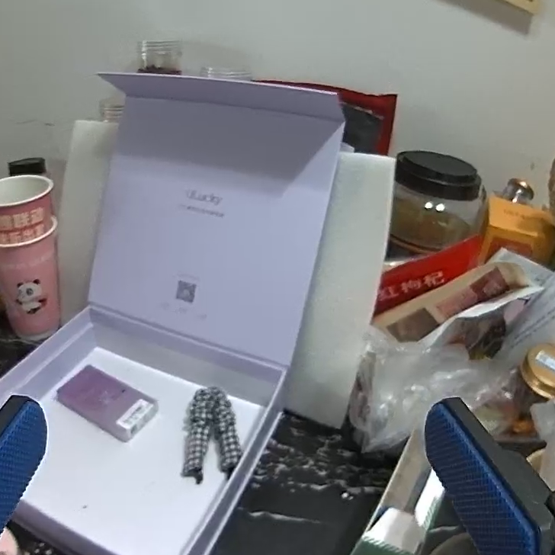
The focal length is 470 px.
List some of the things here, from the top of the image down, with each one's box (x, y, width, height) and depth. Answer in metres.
glass jar black lid: [395, 150, 86, 51], 0.507 m
small purple box: [55, 365, 102, 77], 0.420 m
black white hair bow: [181, 387, 61, 96], 0.402 m

